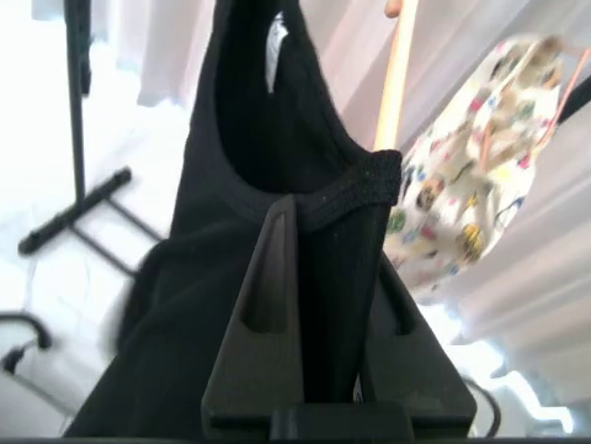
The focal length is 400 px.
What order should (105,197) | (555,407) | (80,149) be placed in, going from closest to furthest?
(80,149)
(105,197)
(555,407)

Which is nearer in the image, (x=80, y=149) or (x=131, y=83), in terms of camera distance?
(x=80, y=149)

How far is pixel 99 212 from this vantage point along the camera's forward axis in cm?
121.0

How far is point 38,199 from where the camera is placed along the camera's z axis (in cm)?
114.8

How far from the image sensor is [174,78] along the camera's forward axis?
1.411 m

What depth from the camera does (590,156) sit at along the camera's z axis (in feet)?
3.178

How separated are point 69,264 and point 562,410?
1774 mm

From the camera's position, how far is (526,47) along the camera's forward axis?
20.09 inches

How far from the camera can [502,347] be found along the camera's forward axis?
4.881ft

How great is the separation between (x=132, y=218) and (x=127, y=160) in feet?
0.739

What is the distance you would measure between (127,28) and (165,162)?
47.4 cm

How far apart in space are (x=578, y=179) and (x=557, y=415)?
992 mm

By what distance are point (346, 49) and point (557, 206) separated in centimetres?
69.9

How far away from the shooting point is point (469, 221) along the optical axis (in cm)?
45.4

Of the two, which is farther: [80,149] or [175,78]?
[175,78]

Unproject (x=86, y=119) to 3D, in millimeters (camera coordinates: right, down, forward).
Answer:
(-729, -361, 1349)

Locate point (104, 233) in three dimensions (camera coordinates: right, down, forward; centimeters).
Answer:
(-58.4, 3.5, 118.5)

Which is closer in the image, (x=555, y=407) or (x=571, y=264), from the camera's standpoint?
(x=571, y=264)

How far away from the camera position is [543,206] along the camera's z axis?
108.8 cm

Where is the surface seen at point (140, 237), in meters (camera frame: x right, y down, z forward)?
(-0.487, 0.047, 1.231)

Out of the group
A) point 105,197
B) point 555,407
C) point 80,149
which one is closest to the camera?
point 80,149

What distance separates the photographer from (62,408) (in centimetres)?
73.2

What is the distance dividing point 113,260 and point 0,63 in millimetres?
836
